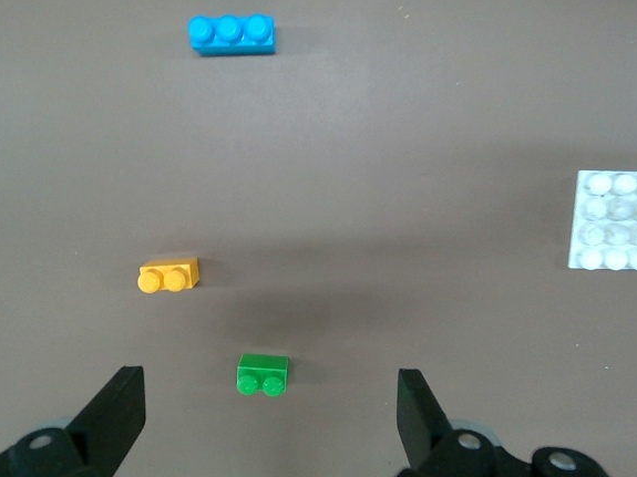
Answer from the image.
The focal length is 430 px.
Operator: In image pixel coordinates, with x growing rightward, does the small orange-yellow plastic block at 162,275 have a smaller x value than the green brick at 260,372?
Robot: Yes
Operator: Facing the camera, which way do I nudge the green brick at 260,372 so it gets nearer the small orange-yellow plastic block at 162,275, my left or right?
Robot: Right
